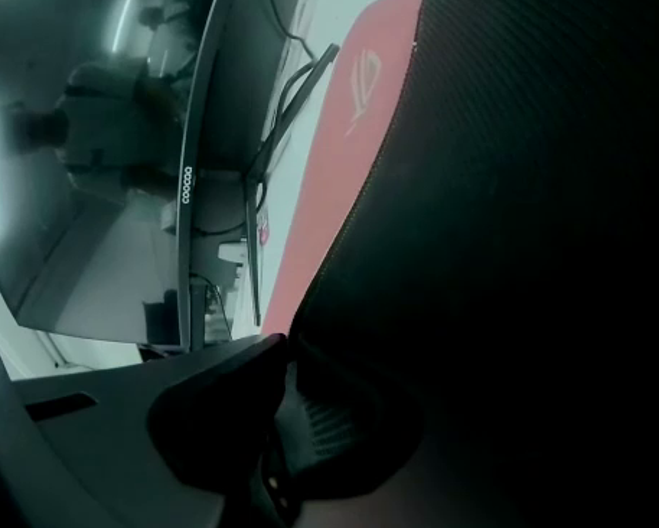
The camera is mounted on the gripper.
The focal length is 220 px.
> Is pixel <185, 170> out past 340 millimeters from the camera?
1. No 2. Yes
1. No
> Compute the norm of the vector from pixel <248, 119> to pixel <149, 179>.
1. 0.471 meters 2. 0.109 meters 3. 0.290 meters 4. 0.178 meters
4. 0.178 meters
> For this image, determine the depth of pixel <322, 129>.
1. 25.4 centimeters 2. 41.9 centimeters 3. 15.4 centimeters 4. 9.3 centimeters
3. 15.4 centimeters
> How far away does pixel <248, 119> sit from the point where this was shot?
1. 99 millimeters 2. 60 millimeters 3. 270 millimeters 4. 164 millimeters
3. 270 millimeters
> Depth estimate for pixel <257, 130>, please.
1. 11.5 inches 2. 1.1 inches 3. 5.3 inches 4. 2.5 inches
1. 11.5 inches
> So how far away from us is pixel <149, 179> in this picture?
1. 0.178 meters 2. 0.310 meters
1. 0.178 meters
